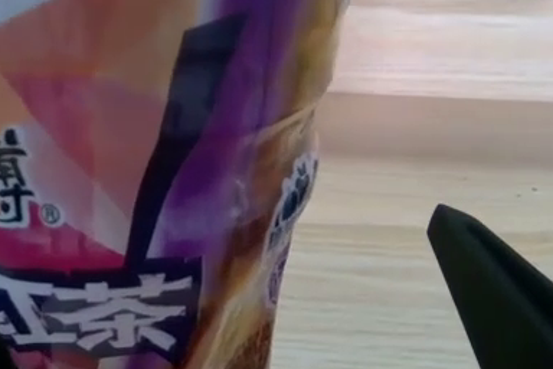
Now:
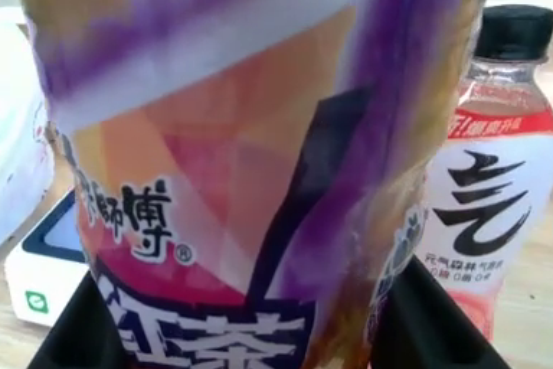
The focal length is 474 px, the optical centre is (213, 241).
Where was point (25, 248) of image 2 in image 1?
out of view
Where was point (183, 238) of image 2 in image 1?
moved
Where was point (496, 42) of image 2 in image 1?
out of view
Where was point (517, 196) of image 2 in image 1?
out of view
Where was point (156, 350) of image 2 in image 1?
on the gripper
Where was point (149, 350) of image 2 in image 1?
on the gripper
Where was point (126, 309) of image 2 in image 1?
on the gripper
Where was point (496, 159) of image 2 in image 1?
out of view
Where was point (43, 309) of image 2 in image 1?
out of view
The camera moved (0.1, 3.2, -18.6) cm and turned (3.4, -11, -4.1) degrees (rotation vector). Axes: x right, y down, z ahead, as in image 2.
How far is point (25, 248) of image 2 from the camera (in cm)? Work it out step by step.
Match in image 1: out of view, so can't triangulate
Estimated depth: about 34.4 cm
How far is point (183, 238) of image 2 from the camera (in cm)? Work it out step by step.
Match in image 1: it moved, so can't triangulate
Estimated depth: about 6.5 cm
